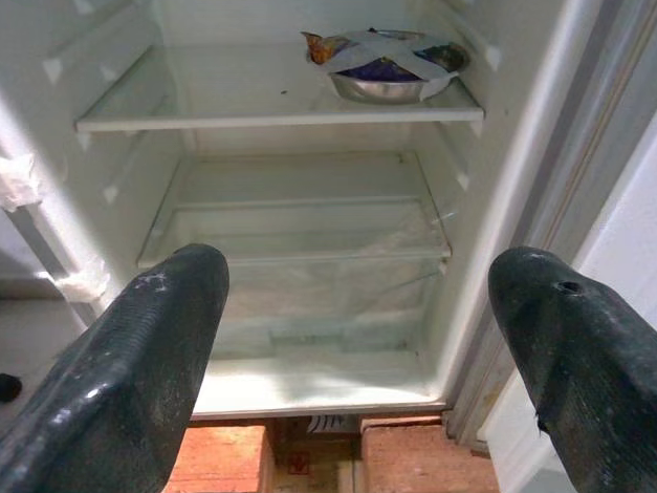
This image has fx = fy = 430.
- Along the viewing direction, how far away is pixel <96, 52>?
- 42.1 cm
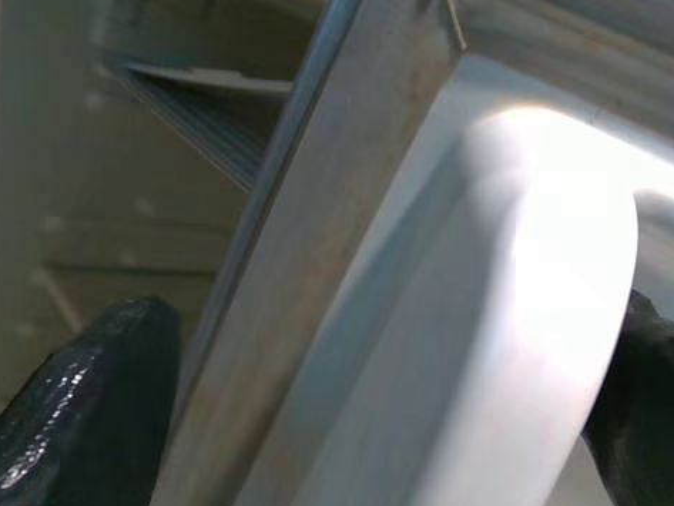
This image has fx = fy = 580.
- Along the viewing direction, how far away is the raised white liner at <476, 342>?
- 6.8 cm
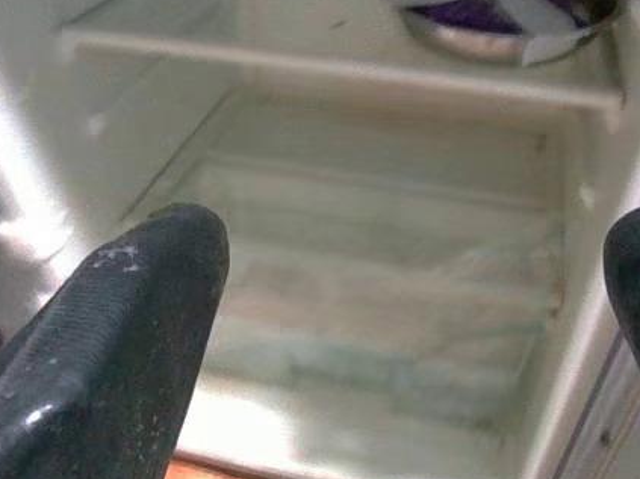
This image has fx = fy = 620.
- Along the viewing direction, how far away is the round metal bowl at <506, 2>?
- 36.9 cm
